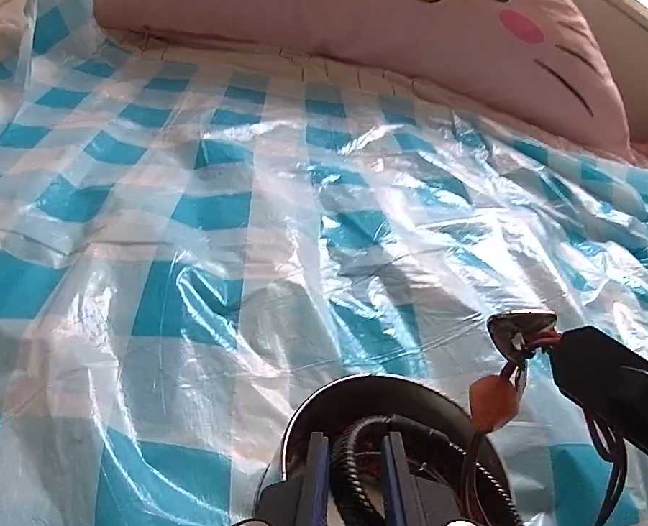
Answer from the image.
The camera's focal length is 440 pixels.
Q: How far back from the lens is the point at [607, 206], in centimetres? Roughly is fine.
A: Approx. 57 cm.
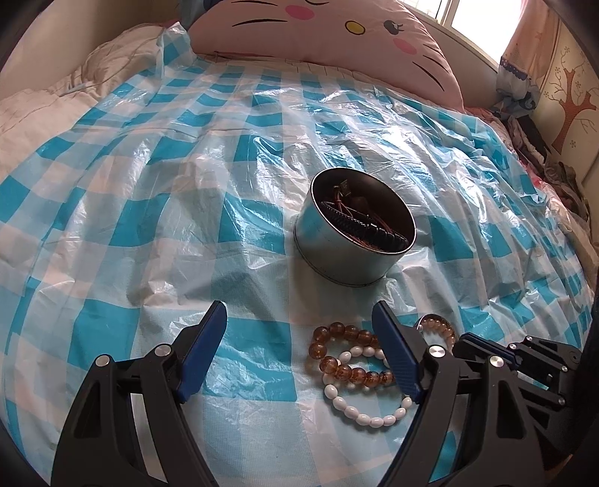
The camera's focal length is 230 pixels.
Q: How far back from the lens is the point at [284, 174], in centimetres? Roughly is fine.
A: Approx. 24 cm.
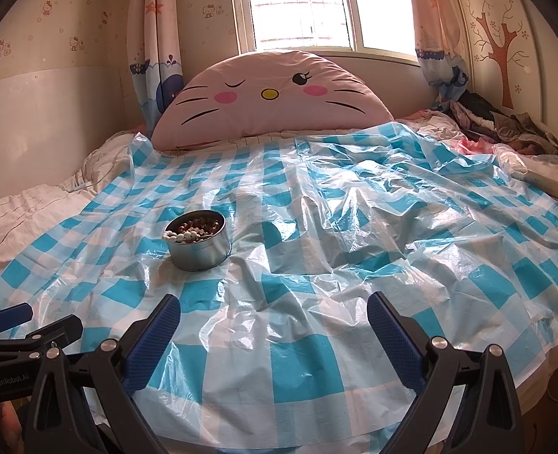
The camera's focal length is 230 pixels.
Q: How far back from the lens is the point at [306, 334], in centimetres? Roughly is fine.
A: Approx. 18 cm.
